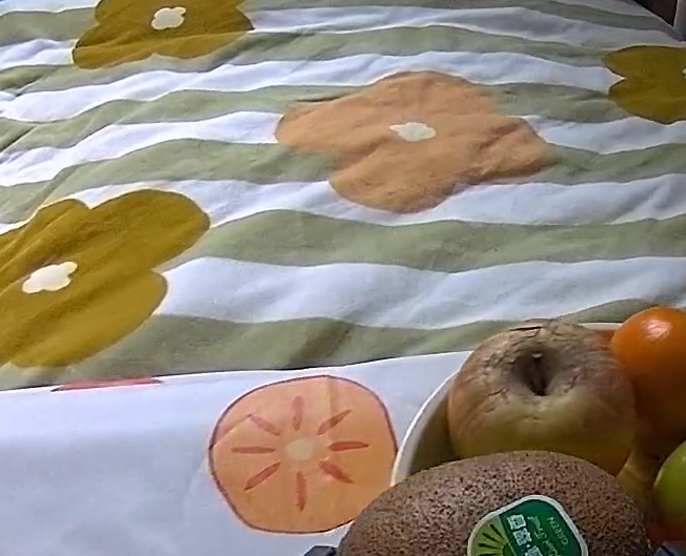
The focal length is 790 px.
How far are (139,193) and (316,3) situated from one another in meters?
0.471

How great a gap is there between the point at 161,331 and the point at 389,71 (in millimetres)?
500

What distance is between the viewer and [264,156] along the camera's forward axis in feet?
2.695

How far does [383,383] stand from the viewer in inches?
14.22

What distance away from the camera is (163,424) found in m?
0.345

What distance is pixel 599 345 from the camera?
0.916 feet

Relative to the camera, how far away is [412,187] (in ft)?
2.572

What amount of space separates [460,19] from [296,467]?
2.898 ft

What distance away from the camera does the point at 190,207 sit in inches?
29.68

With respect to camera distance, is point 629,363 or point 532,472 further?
point 629,363

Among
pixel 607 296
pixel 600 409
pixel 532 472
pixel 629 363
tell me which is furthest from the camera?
pixel 607 296

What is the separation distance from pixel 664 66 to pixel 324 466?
87.9 cm

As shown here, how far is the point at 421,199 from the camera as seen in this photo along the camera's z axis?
77.2cm

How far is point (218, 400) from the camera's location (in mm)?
354

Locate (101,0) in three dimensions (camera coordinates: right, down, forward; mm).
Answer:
(-389, -435, 1136)

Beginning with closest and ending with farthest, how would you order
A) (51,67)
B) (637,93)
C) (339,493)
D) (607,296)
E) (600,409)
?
(600,409) → (339,493) → (607,296) → (637,93) → (51,67)

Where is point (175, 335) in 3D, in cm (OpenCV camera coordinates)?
(-13.4, 4.3, 61.4)

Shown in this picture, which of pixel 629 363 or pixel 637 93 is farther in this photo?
pixel 637 93

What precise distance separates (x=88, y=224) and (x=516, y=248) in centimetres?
41.1

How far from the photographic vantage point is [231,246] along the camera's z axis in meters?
0.706

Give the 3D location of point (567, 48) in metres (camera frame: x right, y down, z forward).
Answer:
(0.299, -0.326, 1.029)

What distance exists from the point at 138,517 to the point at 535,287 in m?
0.453

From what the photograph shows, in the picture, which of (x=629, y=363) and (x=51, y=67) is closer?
(x=629, y=363)
